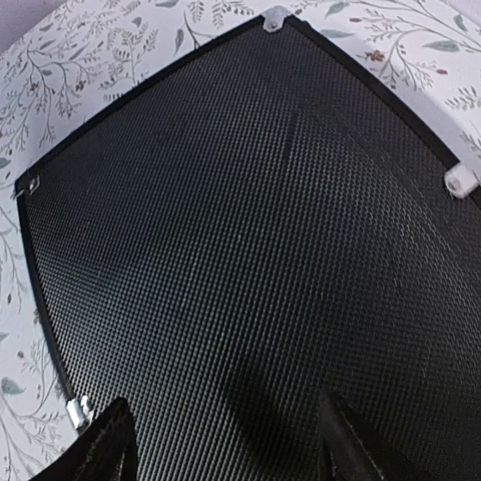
depth to the silver latch at pixel 277,14: 17.1 cm
left or right from the jaws to the silver latch at pixel 277,14: right
Wrist image vertical direction from the tool axis for the silver latch at pixel 277,14: up
